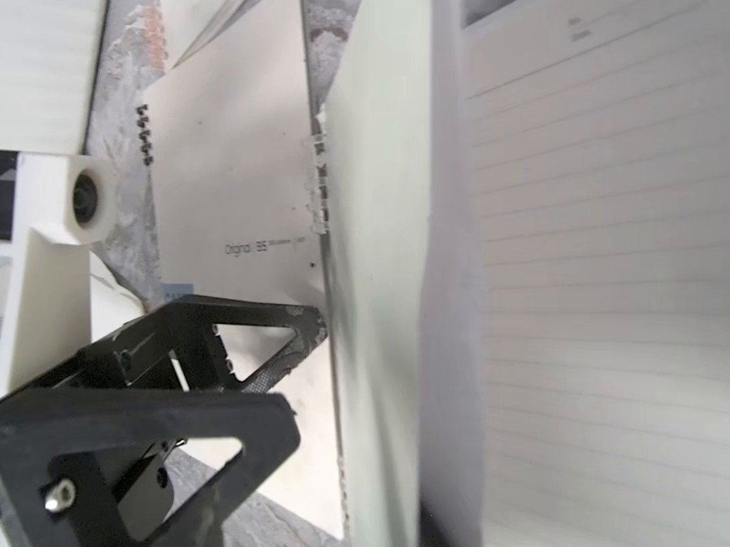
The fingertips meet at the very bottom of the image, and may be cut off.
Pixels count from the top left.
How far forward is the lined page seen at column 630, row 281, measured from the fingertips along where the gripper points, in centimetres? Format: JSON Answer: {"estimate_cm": 5.5}
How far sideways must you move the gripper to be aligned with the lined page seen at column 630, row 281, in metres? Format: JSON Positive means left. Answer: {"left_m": -0.093}
